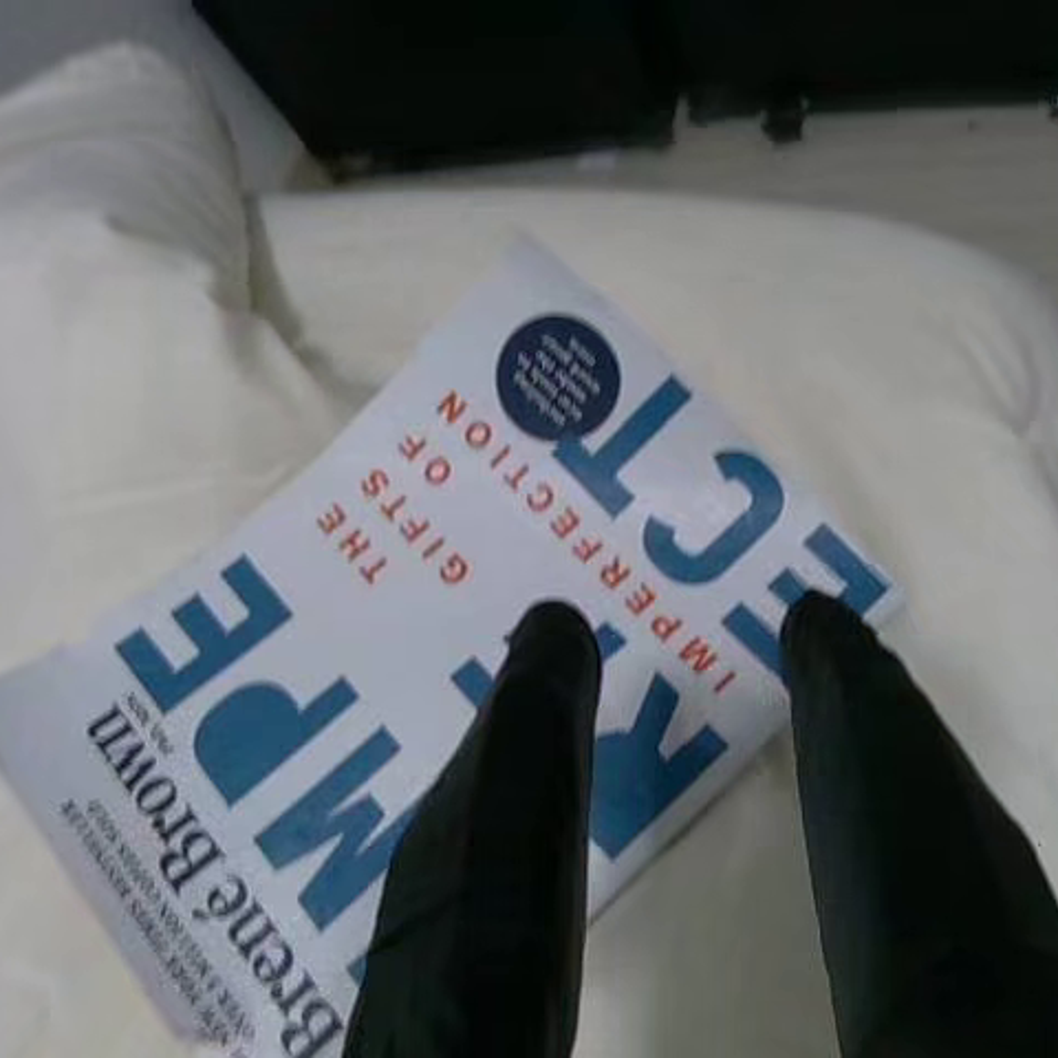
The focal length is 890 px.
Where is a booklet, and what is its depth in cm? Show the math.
Location: (225, 759)
Edges: (113, 934), (738, 434)
Apparent span = √((738 - 113)² + (934 - 434)²) = 800 px
True span ≈ 19.2 cm
Depth = focal length · true span / apparent span = 890 · 19.2 / 800 = 21.4 cm
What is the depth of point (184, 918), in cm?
20.4
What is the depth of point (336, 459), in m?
0.25
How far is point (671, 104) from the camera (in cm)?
93.8
